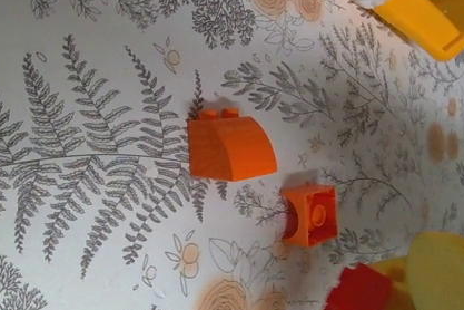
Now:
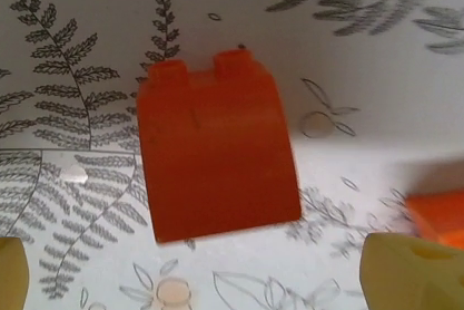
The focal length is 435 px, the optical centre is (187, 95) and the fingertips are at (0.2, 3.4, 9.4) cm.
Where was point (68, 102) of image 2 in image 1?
[155, 128]
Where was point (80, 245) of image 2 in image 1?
[149, 221]
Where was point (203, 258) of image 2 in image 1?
[205, 228]
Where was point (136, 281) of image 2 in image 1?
[173, 247]
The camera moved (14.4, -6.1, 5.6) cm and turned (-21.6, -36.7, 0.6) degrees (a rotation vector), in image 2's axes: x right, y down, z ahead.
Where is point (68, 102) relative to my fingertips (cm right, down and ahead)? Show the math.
Same point in image 1: (155, 128)
Lens distortion: small
Corrected for the turn = (155, 128) rotated by (21.6, 36.7, -0.6) degrees = (474, -58)
Shift in x = 474 − 68 = 406 px
Pixels from centre = 474 − 187 = 287 px
Depth = (focal length × move right − pixels from centre × move ahead) ÷ shift = (435 × 14.4 − 287 × 5.6) ÷ 406 = (6264 − 1607.2) ÷ 406 = 4656.8 ÷ 406 = 11.5 cm
Right of the camera = (x − centre x) × depth ÷ focal length = (68 − 187) × 11.5 ÷ 435 = -3.1 cm
Down from the camera = (y − centre y) × depth ÷ focal length = (102 − 95) × 11.5 ÷ 435 = 0.2 cm
Offset = (right, down, depth) − fingertips = (-3.1, 0.2, 11.5) − (0.2, 3.4, 9.4) = (-3.3, -3.2, 2.1) cm
Would the fingertips close on that exact spot? no
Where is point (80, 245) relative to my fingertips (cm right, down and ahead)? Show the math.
Same point in image 1: (149, 221)
Lens distortion: small
Corrected for the turn = (149, 221) rotated by (21.6, 36.7, -0.6) degrees = (456, 53)
Shift in x = 456 − 80 = 376 px
Pixels from centre = 456 − 187 = 269 px
Depth = (focal length × move right − pixels from centre × move ahead) ÷ shift = (435 × 14.4 − 269 × 5.6) ÷ 376 = (6264 − 1506.4) ÷ 376 = 4757.6 ÷ 376 = 12.7 cm
Right of the camera = (x − centre x) × depth ÷ focal length = (80 − 187) × 12.7 ÷ 435 = -3.1 cm
Down from the camera = (y − centre y) × depth ÷ focal length = (245 − 95) × 12.7 ÷ 435 = 4.4 cm
Offset = (right, down, depth) − fingertips = (-3.1, 4.4, 12.7) − (0.2, 3.4, 9.4) = (-3.3, 1.0, 3.3) cm
Would the fingertips close on that exact spot? no
